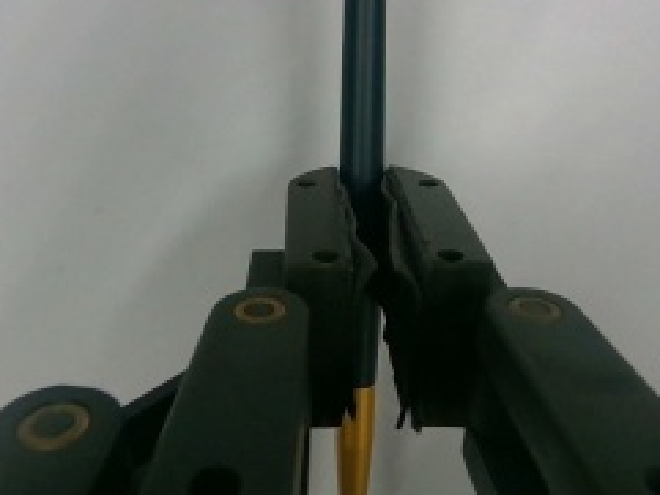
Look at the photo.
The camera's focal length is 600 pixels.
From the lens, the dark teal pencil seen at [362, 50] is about 9 centimeters away.
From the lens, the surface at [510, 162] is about 12 centimeters away.
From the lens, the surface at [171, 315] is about 12 centimeters away.
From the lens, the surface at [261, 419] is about 6 centimeters away.
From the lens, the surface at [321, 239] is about 8 centimeters away.
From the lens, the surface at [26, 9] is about 11 centimeters away.
